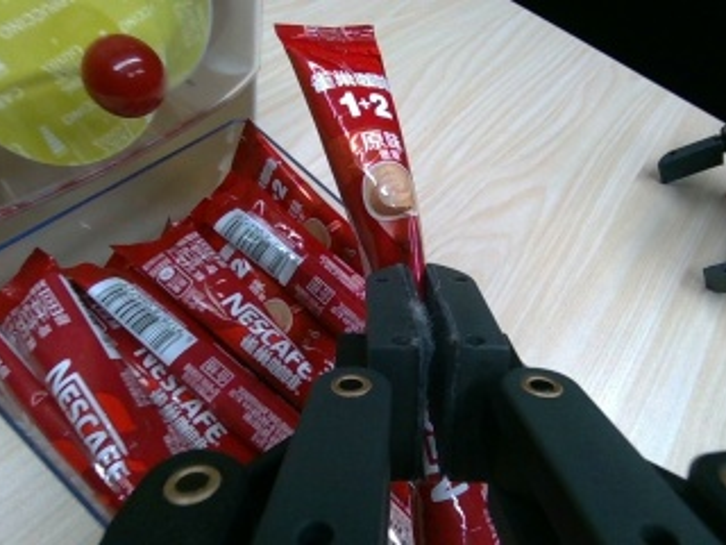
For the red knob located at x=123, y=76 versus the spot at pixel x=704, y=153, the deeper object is the spot at pixel x=704, y=153.
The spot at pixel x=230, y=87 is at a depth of 16.2 cm.
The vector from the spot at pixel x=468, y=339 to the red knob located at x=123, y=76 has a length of 9.1 cm.
